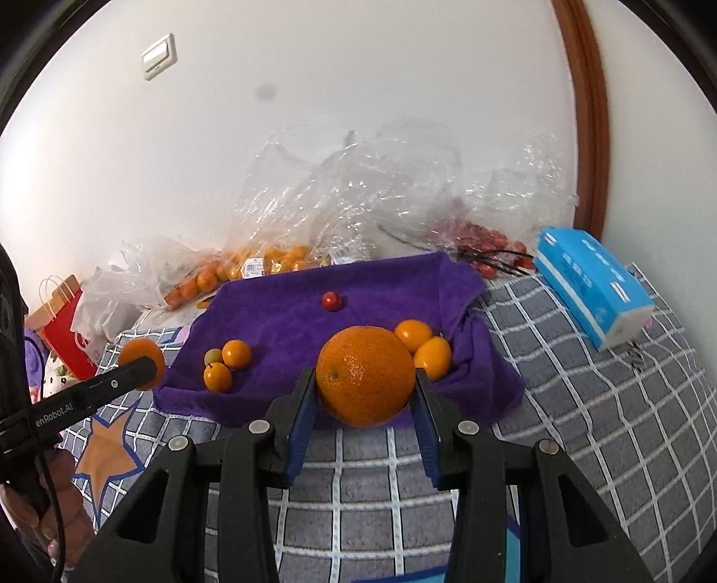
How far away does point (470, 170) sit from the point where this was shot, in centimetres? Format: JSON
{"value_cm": 41.5}
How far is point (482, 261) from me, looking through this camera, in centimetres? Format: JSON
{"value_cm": 34.3}
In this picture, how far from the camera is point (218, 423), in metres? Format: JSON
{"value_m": 0.232}
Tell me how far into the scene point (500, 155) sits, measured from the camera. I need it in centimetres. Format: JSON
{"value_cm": 39.7}
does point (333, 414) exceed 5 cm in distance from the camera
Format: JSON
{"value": true}
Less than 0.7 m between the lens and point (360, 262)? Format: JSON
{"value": true}
